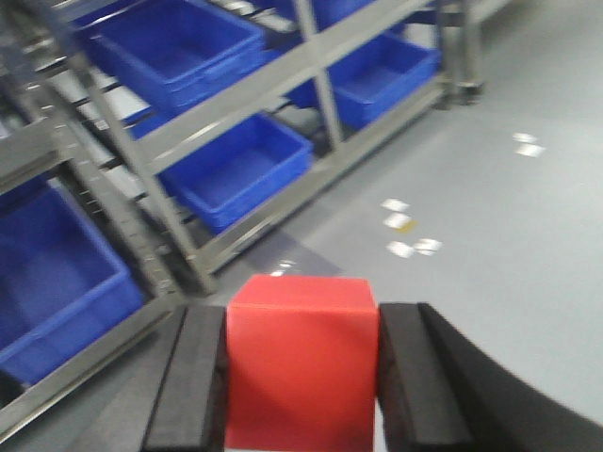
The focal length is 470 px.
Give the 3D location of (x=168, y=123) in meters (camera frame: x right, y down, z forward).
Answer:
(-0.321, -0.209, 1.140)

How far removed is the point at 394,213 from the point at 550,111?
0.738 metres

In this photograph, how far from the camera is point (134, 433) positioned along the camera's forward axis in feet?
0.259

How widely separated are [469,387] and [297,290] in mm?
47

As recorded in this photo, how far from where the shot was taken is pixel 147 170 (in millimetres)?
1132

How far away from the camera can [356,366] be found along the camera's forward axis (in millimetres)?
107

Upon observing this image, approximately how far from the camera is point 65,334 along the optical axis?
3.809ft

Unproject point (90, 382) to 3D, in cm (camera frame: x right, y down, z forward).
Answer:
(-60.0, 49.6, 135.2)

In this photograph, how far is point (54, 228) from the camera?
1.467 m

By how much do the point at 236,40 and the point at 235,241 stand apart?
1.939 feet

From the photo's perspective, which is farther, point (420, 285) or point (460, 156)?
point (460, 156)

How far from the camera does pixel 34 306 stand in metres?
1.356

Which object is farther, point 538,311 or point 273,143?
point 273,143

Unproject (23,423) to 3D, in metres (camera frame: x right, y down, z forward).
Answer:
(-0.710, 0.548, 1.207)

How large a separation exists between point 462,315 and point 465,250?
226mm

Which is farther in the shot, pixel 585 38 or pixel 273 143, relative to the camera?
pixel 585 38

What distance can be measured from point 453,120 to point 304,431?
1.873m

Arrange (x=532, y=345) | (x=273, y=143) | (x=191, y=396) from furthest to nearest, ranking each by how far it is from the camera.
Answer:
(x=273, y=143) > (x=532, y=345) > (x=191, y=396)

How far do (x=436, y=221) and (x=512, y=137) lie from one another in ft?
1.527

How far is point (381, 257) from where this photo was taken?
1467mm

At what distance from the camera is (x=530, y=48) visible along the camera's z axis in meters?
2.103

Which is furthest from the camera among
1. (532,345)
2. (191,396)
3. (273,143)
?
(273,143)

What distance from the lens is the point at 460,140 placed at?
1.745 meters
